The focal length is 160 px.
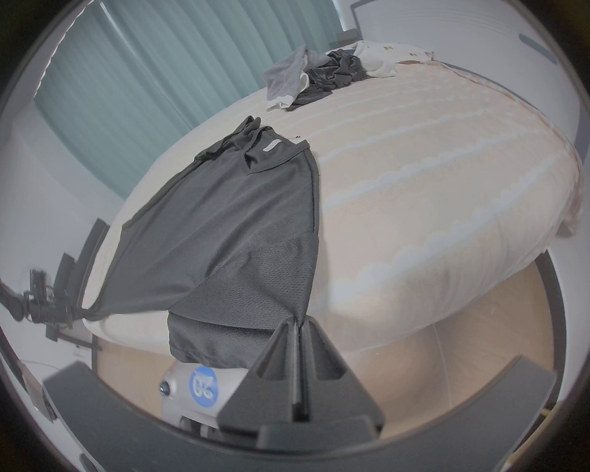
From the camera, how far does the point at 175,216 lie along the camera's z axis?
0.249m

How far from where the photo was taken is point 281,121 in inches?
12.36

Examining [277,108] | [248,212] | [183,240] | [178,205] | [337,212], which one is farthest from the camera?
[277,108]

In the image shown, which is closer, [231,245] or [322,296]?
[322,296]

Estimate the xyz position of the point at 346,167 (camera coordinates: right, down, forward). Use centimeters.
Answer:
(5.9, -7.7, 16.8)

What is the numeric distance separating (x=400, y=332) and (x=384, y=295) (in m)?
0.037

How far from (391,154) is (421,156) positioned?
0.036m

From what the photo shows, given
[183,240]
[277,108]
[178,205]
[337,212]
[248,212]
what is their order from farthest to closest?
[277,108] → [178,205] → [183,240] → [248,212] → [337,212]

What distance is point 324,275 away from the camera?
0.121 metres

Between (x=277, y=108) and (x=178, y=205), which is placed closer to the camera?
(x=178, y=205)

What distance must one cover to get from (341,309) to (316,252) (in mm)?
48

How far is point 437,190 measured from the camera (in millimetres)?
116

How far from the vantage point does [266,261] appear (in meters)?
0.134

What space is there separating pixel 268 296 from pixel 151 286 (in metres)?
0.205

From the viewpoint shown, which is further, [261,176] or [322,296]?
[261,176]

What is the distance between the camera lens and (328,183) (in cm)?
16.5

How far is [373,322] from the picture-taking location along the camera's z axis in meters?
0.104

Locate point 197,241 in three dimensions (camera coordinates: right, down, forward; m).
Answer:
(-0.124, 0.006, 0.185)

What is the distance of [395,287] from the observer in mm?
102

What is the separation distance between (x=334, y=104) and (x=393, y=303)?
38.6cm

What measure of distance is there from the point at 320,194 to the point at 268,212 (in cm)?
5.7

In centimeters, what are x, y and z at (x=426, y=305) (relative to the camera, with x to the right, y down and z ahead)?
(10.4, 5.4, 9.7)

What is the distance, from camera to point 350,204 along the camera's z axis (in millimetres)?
143
